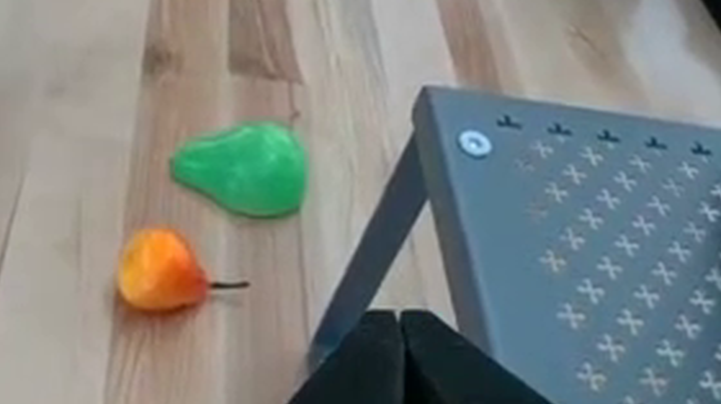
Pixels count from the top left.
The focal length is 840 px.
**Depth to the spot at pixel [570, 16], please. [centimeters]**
The camera is 56.8 centimeters from the spot at pixel [570, 16].

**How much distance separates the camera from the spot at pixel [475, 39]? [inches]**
The spot at pixel [475, 39] sits about 20.3 inches away.

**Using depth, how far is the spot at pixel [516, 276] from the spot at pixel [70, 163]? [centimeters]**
Estimated: 23.1 centimeters.

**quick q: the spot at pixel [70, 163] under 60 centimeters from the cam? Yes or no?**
yes

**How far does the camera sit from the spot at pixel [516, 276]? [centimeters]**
Depth: 20.0 centimeters.

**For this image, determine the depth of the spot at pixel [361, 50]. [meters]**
Approximately 0.476 meters.

